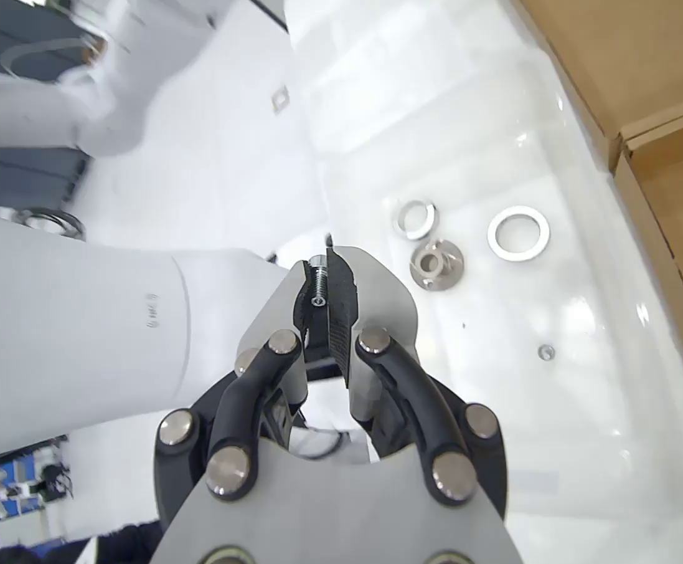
1. how far away is point [495, 149] from the camera in this shot
0.28 m
2. how far away is the small bolt near [317, 280] from the camera in this shot
0.13 m
3. how far away is point [186, 114] from the camera in this shot
2.51 m
4. how far away is point [83, 95] from the camera in this shot
0.37 m
5. how far away is point [558, 473] from the camera in this shot
0.24 m
6. how far away is point [204, 156] from the camera in this shot
2.23 m
7. Distance to point [93, 196] exceeds distance to point [140, 450] by how much?
1.19 m
